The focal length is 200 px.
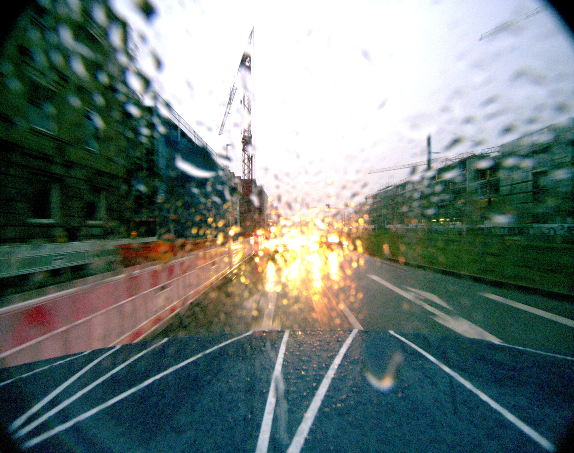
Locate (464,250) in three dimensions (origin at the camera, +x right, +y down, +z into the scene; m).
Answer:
(12.86, 1.57, 14.68)

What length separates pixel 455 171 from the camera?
63.4 metres

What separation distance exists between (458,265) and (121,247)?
46.4ft

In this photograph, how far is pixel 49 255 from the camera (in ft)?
20.6

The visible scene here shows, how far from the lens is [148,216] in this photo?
39.6 ft

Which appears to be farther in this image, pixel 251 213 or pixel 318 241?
pixel 251 213

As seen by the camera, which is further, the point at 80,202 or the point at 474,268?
the point at 80,202

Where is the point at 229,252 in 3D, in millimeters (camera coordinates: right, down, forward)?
(-1939, 802, 6715)

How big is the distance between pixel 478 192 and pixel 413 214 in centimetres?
1574

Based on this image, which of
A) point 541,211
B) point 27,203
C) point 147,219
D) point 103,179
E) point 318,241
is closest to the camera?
point 27,203

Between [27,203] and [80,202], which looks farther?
[80,202]

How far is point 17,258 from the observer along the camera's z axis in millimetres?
5531

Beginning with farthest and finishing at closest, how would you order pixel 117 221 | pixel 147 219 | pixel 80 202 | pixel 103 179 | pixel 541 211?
pixel 541 211
pixel 147 219
pixel 117 221
pixel 103 179
pixel 80 202

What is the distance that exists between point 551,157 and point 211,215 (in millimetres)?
57052

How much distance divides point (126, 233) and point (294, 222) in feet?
32.3

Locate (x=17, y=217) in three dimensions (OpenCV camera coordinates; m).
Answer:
(-9.45, -0.39, 7.04)

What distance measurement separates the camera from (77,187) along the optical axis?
9006 mm

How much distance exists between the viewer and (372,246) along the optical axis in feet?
51.9

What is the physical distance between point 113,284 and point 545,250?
80.1ft

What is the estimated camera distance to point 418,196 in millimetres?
73004

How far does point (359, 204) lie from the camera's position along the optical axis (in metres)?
30.3

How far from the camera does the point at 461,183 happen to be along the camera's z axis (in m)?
54.8

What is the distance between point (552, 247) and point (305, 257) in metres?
21.6
